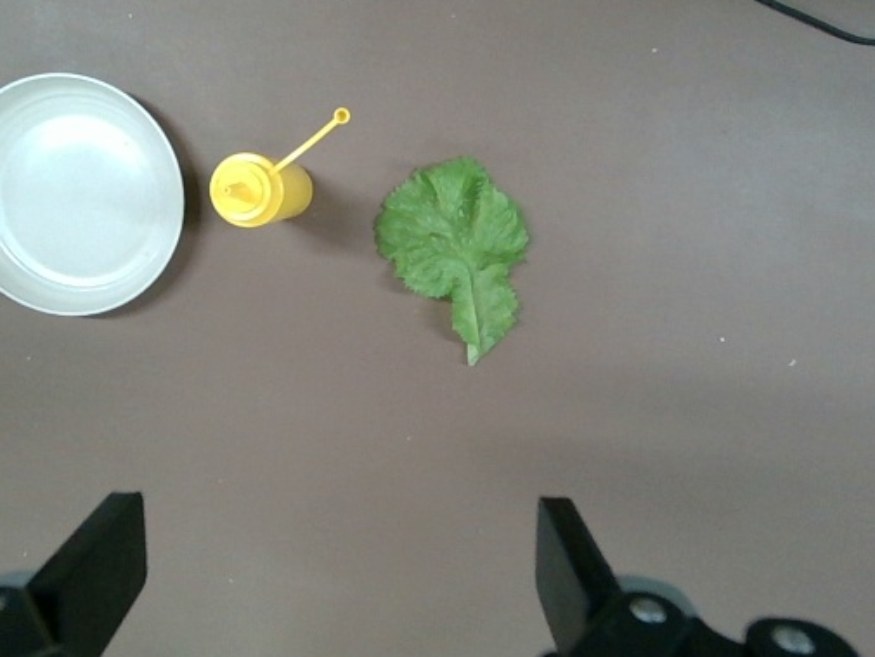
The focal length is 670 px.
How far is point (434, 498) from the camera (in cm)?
59.3
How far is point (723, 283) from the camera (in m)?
0.563
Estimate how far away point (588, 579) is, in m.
0.115
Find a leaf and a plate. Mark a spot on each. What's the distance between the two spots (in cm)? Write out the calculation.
Leaf: at (453, 234), depth ~ 54.7 cm
Plate: at (64, 177), depth ~ 56.5 cm
Offset across the image ~ 33.0 cm
Depth offset = 56.5 - 54.7 = 1.8 cm
Distance = sqrt(offset across the image**2 + depth offset**2) = sqrt(33.0**2 + 1.8**2) = 33.0 cm
